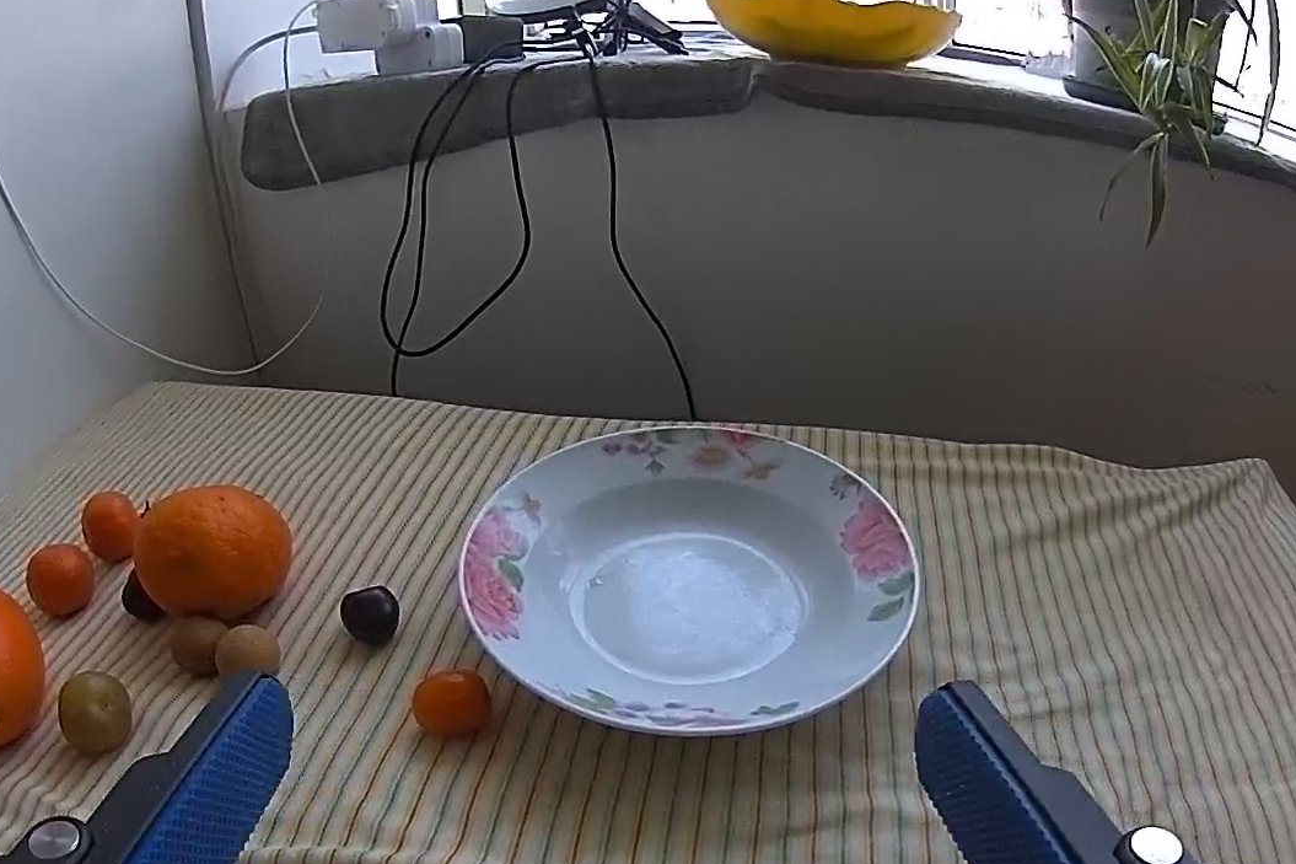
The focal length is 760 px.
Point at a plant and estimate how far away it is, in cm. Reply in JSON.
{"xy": [1170, 53], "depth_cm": 28.7}
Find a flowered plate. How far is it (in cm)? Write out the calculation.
Position in the image: (657, 580)
Edges: (460, 580), (917, 580)
Size in pixels = 917 - 460 = 457 px
Real size ≈ 17.6 cm
Depth = focal length · real size / size in pixels = 760 · 17.6 / 457 = 29.3 cm
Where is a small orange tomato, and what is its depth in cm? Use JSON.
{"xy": [453, 702], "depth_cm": 25.4}
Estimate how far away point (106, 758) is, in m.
0.24
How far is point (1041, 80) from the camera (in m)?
0.51
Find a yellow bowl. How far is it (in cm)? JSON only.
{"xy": [801, 20], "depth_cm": 42.0}
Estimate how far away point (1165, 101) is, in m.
0.30
